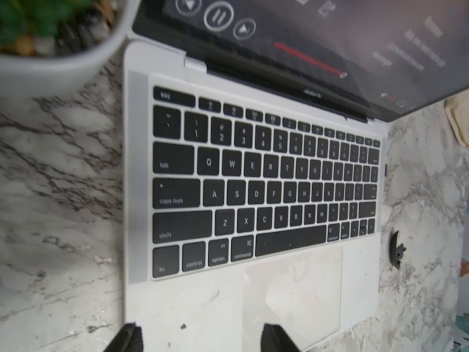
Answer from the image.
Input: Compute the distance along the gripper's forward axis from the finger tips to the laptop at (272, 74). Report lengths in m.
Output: ~0.123m
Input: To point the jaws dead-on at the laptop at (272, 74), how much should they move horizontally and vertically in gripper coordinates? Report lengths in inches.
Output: right 2.0in, then up 3.4in
